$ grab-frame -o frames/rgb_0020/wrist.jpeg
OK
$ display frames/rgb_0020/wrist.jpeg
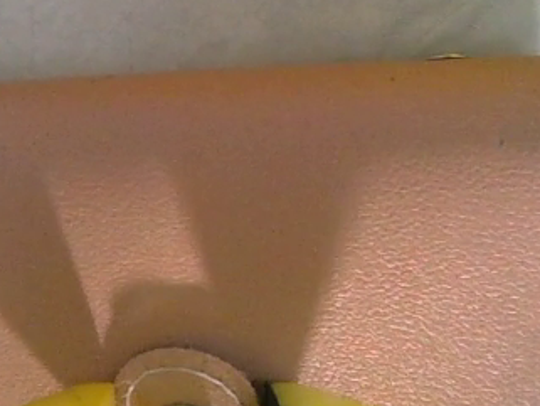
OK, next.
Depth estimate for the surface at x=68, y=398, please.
8.2 cm

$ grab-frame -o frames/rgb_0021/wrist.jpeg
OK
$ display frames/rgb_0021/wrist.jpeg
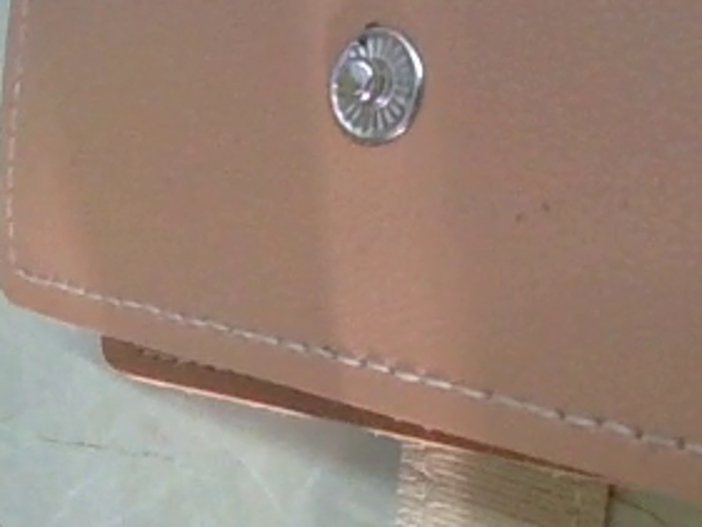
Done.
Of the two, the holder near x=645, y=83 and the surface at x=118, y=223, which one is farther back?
the surface at x=118, y=223

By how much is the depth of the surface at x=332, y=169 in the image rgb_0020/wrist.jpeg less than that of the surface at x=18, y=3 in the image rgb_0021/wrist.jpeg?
2.6 cm

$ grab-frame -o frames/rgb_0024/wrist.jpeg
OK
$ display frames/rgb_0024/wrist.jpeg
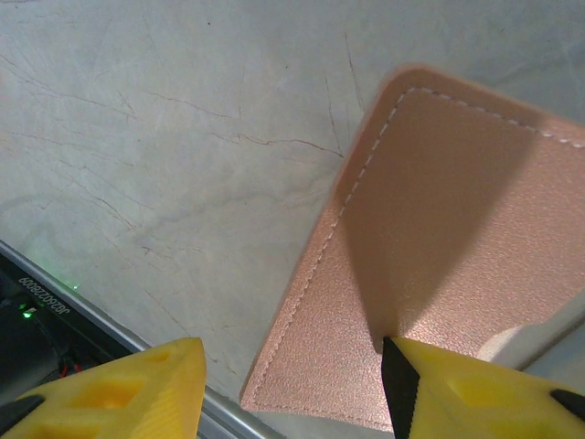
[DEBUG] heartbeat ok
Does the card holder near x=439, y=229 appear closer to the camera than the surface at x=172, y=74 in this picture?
yep

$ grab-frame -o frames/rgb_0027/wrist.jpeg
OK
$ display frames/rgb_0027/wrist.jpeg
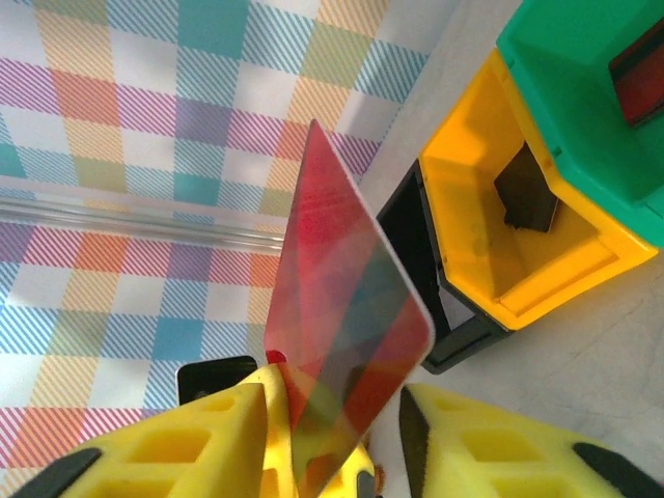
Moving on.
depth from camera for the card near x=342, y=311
7.9 cm

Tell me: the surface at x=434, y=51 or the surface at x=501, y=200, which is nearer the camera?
the surface at x=501, y=200

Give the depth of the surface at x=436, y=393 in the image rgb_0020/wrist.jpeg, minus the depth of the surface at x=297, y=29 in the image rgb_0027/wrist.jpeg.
-46.5 cm

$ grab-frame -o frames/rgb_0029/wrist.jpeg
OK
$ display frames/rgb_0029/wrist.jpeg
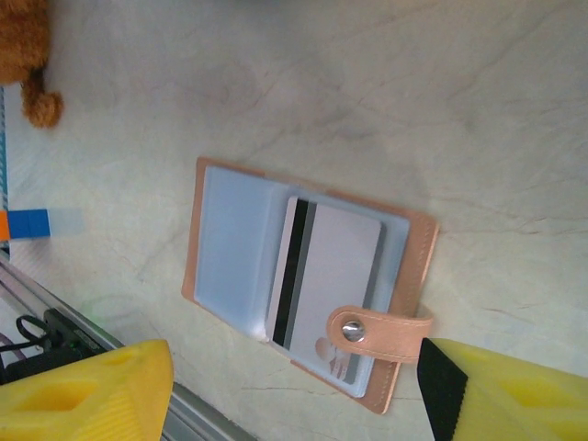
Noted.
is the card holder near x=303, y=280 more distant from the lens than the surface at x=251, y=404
nope

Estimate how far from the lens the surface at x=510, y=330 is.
14.7 cm

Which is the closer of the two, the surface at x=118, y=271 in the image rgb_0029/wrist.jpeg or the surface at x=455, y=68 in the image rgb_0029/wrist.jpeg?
the surface at x=455, y=68 in the image rgb_0029/wrist.jpeg

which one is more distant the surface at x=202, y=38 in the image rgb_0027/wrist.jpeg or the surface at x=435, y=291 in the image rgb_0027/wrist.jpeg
the surface at x=202, y=38 in the image rgb_0027/wrist.jpeg

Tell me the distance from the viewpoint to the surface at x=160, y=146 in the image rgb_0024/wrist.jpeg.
14.4 cm

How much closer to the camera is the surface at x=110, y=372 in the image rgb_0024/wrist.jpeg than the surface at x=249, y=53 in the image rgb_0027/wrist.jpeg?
51.3 cm

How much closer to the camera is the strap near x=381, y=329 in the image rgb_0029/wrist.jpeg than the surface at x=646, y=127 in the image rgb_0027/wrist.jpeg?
11.0 cm

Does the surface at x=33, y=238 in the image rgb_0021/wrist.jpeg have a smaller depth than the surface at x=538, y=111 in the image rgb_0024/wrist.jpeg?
nope

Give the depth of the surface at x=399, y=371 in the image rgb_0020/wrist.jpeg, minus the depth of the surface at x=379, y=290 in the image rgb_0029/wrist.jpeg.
-7.9 cm

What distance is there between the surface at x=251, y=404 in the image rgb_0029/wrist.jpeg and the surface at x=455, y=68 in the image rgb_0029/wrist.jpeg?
22.9 cm

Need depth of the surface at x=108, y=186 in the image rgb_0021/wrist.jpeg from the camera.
9.7 cm

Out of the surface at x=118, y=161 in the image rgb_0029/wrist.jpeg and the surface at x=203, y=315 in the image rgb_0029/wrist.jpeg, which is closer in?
the surface at x=203, y=315 in the image rgb_0029/wrist.jpeg

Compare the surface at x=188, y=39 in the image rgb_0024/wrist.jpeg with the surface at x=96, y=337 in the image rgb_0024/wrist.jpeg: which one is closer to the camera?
the surface at x=188, y=39 in the image rgb_0024/wrist.jpeg

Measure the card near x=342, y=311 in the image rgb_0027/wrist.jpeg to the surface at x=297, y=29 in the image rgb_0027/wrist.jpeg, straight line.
57.5 cm

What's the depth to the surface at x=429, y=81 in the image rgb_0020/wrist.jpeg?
8.1 cm

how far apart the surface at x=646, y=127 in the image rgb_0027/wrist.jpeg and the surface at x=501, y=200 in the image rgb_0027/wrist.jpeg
13.0 cm

